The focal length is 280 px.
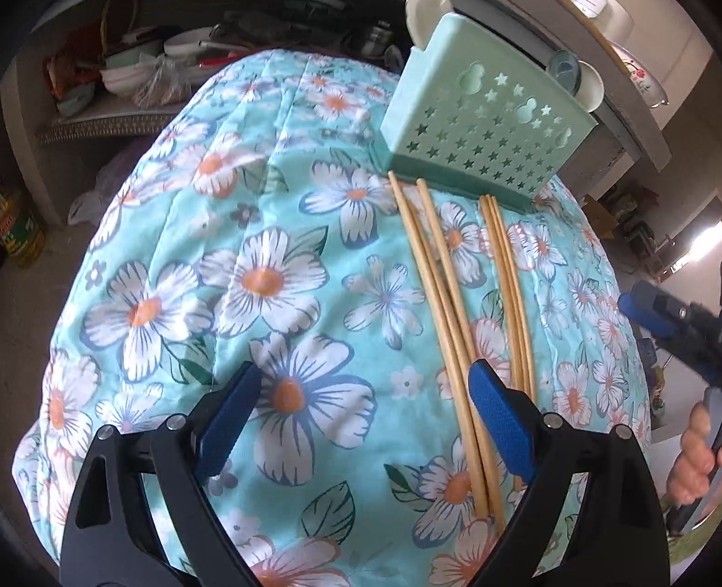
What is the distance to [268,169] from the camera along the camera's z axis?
16.1 cm

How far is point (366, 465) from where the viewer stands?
0.11 meters

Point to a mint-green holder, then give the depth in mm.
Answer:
(482,133), 186 mm

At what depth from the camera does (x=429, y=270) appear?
0.17 metres

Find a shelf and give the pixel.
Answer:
(110, 119)

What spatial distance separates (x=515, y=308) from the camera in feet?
0.60

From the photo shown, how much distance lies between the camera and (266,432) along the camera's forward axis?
100 mm

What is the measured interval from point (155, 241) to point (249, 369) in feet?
0.30

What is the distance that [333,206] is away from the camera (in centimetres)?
16.8

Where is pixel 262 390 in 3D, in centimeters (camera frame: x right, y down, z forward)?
(-4.1, 4.0, 10.9)

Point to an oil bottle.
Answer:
[18, 230]

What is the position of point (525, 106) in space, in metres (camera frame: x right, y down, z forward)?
(0.130, -0.148, 0.159)

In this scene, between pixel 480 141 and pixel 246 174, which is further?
pixel 480 141

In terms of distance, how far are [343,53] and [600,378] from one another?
0.82 meters

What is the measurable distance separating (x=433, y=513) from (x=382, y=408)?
62 millimetres

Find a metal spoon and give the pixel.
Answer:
(563, 72)

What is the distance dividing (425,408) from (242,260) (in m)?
0.12

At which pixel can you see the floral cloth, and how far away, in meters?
[281, 281], 0.138 meters

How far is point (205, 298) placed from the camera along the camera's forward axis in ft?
0.40

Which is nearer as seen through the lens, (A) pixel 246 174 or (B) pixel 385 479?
(B) pixel 385 479

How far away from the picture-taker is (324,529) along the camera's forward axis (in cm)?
8.6

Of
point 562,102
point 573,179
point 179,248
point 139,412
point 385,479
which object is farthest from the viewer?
point 573,179
